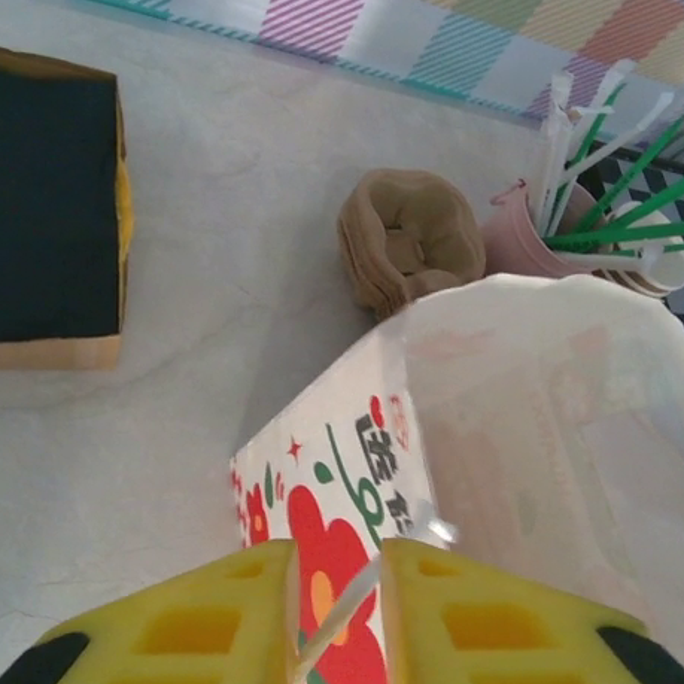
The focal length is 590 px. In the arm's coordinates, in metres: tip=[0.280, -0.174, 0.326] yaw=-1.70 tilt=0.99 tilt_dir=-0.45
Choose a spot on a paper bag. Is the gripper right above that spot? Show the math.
Paper bag: pixel (553, 404)
Going straight down, the gripper lands at: (109, 618)
Error right in the picture ≈ 0.157 m
Error up in the picture ≈ 0.086 m
Picture right, in the arm's axes = (cos(yaw), sin(yaw)) = (cos(-1.70), sin(-1.70)) = (-0.129, -0.992)
Picture up, in the arm's axes = (-sin(yaw), cos(yaw)) = (0.992, -0.129)
Move = error right × picture right + error up × picture up = 0.157 × (-0.129, -0.992) + 0.086 × (0.992, -0.129) = (0.065, -0.167) m
Goal = tip + move = (0.280, -0.174) + (0.065, -0.167) = (0.345, -0.341) m
Length of the move = √(0.065² + (-0.167)²) = 0.179 m
Lined up (within 0.02 m)? 0.179 ≥ 0.02, so no
